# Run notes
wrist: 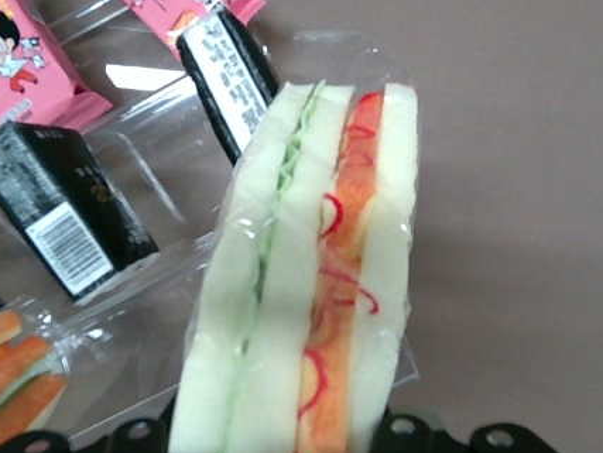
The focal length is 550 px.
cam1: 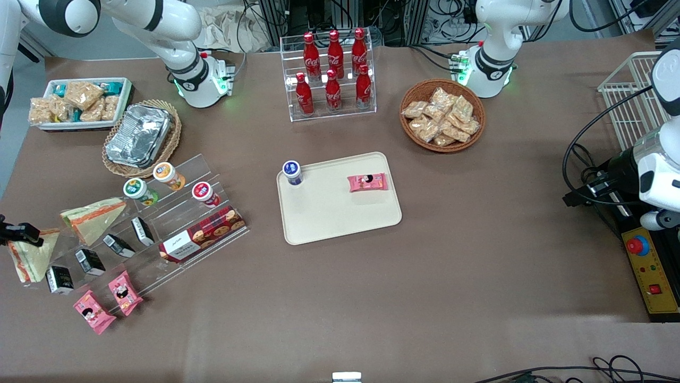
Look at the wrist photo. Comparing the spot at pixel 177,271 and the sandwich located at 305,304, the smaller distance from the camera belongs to the sandwich located at 305,304.
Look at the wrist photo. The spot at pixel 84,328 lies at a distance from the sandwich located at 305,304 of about 12.7 centimetres.
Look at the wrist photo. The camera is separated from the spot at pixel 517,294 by 34.4 centimetres.
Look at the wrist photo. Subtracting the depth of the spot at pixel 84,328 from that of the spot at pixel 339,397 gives -10.4 centimetres.
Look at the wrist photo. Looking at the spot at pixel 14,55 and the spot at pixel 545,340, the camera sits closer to the spot at pixel 14,55.
